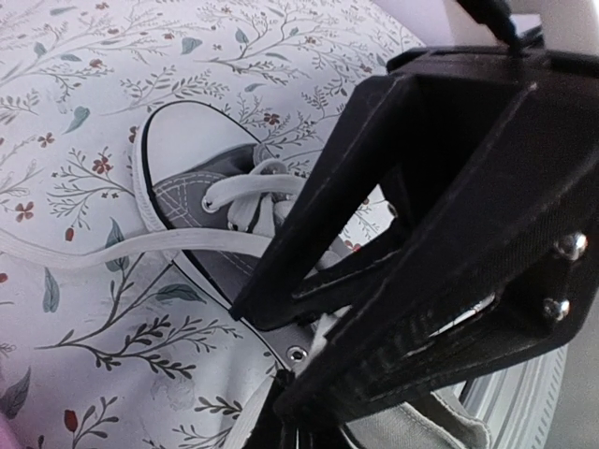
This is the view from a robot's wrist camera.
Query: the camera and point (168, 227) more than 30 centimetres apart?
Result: No.
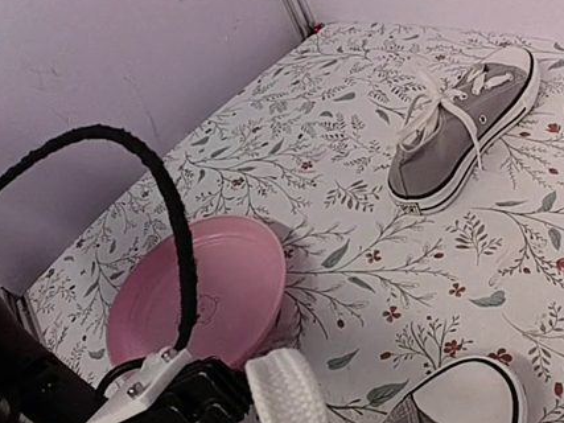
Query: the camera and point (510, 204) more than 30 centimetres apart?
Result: Yes.
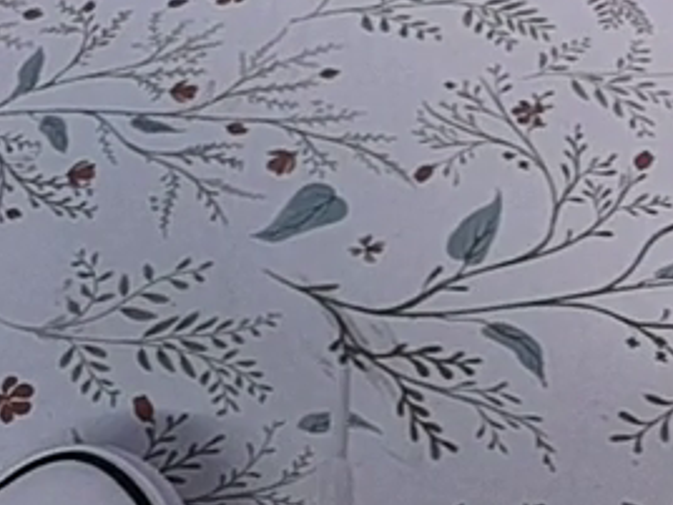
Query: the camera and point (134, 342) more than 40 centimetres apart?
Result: No.
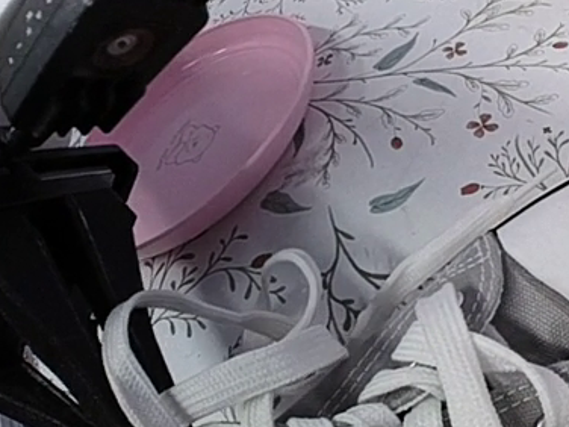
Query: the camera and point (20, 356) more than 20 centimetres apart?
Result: No.
